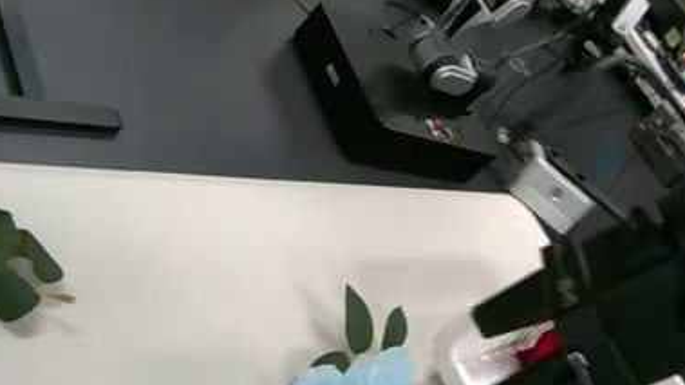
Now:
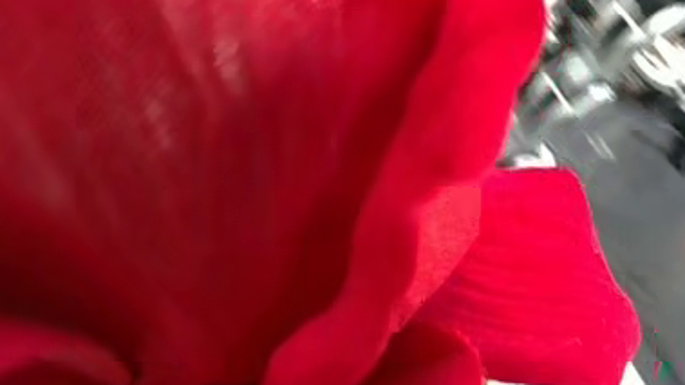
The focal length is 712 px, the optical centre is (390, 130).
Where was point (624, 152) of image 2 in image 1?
[536, 66]
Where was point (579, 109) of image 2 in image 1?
[497, 14]
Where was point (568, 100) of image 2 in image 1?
[489, 6]
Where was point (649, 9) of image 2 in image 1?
out of view
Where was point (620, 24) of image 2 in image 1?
out of view
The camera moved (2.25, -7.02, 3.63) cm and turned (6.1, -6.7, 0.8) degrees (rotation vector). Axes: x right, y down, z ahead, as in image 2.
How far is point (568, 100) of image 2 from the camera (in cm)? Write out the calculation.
Match in image 1: (489, 6)
Lens distortion: small
With the camera's turn undone = (489, 6) rotated by (-6.1, 6.7, -0.8) degrees = (573, 79)
Parallax in y = 79 - 100 = -21 px
Pixels from centre = 79 - 130 = -51 px
Depth = (focal length * move down - pixels from centre * move ahead) / parallax = (712 * (-7.02) - (-51) * 3.63) / (-21) = (-4998.24 - (-185.13)) / (-21) = -4813.11 / (-21) = 229.2 cm
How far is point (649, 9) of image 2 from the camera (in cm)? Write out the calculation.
Match in image 1: out of view, so can't triangulate
Depth by eye ~ 220.7 cm
